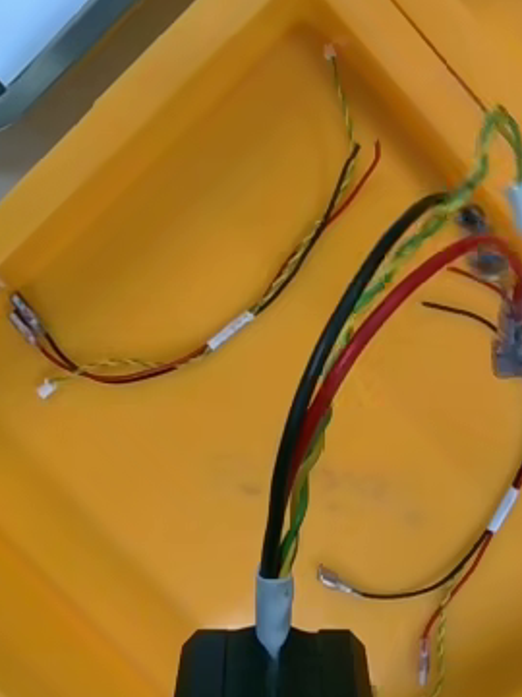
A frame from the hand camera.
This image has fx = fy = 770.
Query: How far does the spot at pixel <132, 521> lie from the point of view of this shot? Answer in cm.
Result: around 37 cm
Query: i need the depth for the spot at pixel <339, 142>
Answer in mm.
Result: around 305 mm
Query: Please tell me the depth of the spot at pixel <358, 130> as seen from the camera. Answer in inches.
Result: around 12 in
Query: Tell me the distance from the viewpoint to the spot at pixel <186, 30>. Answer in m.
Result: around 0.24 m
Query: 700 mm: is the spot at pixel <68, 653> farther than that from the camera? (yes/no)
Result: no
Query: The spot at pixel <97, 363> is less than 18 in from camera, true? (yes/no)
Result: yes
